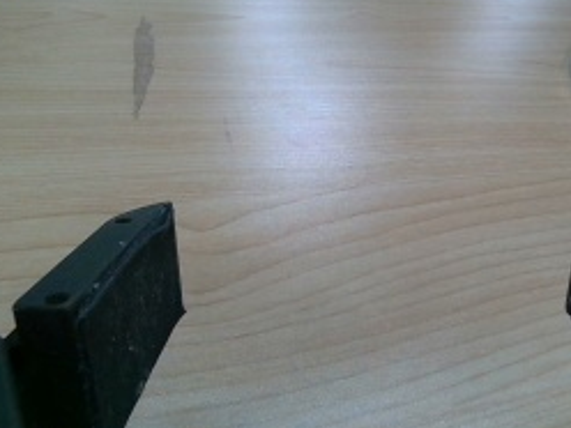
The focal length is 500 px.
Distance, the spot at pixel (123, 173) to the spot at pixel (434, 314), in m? 0.116
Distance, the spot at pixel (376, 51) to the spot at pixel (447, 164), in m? 0.096
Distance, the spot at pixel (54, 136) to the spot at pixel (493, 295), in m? 0.166
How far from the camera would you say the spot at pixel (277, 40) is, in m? 0.265
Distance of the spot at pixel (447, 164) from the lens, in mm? 200
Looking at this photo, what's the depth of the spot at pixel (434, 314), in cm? 14.6
